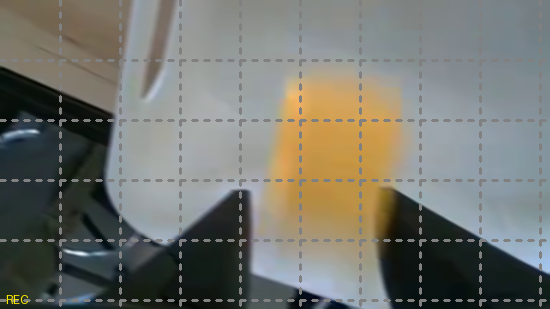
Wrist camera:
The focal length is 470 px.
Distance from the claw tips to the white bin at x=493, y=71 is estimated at 12.1 centimetres.
